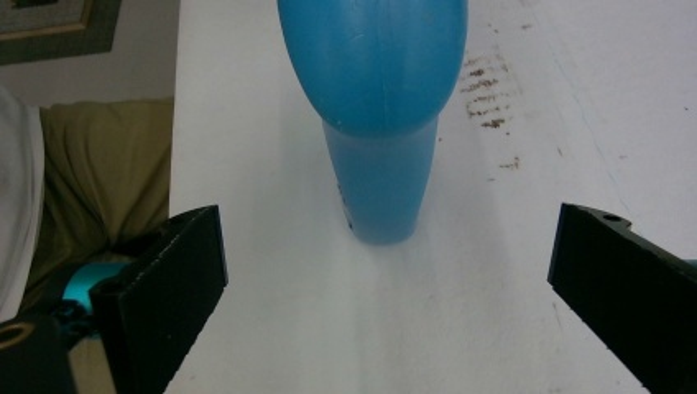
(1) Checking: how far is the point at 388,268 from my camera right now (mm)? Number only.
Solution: 225
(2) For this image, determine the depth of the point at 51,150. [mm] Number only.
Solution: 414
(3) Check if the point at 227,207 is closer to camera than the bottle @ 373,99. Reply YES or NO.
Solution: NO
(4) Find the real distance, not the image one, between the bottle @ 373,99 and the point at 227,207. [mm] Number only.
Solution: 187
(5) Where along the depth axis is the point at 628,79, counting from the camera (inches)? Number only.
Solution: 10.1
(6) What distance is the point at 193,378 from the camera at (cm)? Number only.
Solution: 21.3
